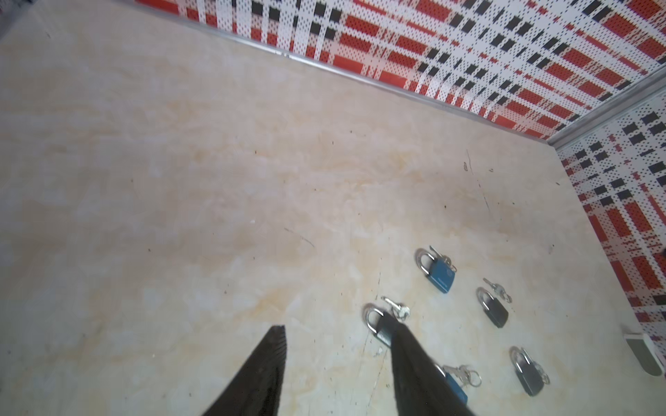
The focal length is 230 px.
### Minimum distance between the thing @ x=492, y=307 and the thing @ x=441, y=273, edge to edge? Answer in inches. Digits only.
1.9

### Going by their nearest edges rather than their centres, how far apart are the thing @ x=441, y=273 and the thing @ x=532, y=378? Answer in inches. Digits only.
5.2

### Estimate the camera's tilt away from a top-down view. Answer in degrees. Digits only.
31

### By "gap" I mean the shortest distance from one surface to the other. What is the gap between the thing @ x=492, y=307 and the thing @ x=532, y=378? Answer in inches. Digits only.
1.4

